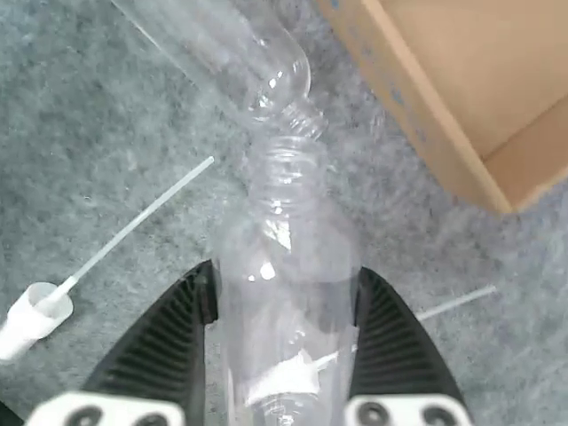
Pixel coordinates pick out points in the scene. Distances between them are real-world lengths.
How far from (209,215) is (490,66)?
0.531 ft

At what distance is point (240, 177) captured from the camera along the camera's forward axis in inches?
8.14

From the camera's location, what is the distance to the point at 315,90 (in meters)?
0.20

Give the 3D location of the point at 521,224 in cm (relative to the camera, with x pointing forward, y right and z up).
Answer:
(22.5, 13.4, -0.8)

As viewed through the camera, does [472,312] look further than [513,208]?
Yes

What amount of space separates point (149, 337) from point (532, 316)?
0.759 feet

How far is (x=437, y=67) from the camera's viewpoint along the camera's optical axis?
0.666 feet

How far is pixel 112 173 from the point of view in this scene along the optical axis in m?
0.20

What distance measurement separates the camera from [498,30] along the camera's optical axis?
0.663 feet

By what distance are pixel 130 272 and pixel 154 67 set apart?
0.10 meters

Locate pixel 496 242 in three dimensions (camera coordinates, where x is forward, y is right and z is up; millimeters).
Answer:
(226, 121, -18)

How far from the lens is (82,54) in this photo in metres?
0.19

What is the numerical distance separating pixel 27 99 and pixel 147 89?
0.184 feet

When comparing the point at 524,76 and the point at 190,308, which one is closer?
the point at 190,308

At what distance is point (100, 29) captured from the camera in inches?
7.34

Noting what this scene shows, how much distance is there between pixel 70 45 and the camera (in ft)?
0.61
